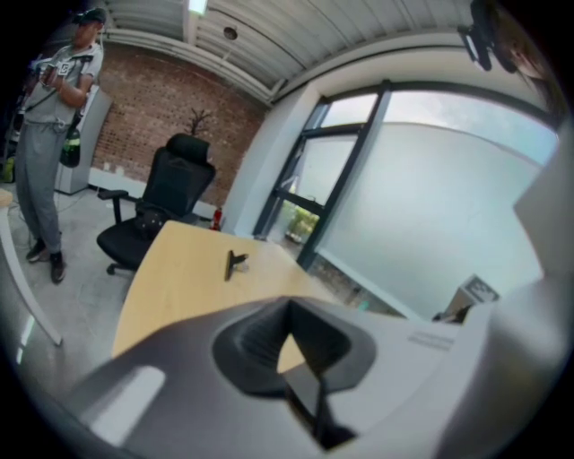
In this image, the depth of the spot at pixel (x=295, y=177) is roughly 1.653 m.
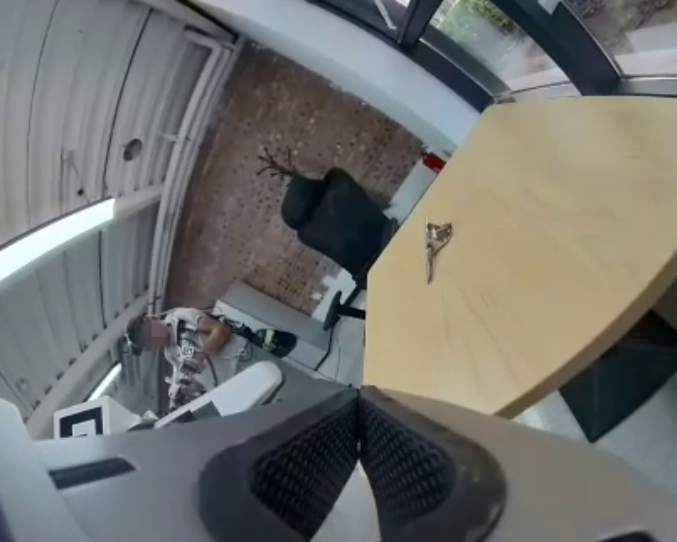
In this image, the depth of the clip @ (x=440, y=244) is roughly 0.456 m.
